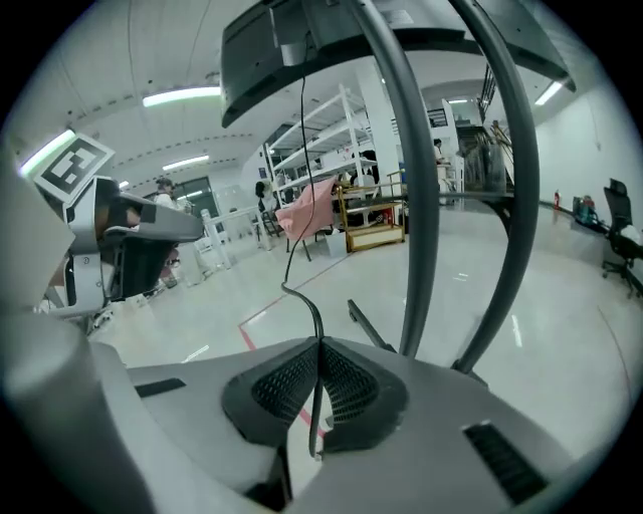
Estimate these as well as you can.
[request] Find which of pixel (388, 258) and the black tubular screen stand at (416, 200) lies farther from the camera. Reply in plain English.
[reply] I'd go with pixel (388, 258).
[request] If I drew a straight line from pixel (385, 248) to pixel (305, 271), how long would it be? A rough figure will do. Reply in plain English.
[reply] Approximately 0.9 m.
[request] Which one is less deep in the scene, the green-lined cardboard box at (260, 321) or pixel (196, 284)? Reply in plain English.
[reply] I can't spot any green-lined cardboard box.
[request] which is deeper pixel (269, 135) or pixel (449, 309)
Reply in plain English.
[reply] It would be pixel (269, 135).
